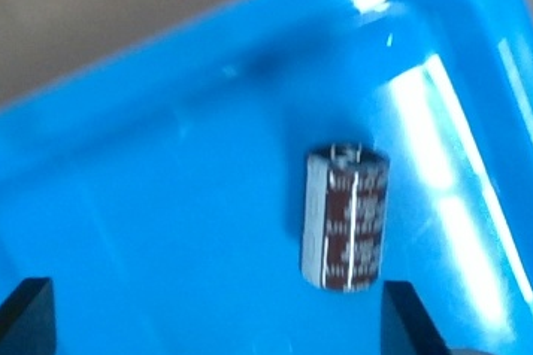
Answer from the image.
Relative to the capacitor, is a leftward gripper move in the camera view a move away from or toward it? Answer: away from
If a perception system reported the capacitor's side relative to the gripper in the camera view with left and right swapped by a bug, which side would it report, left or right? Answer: left
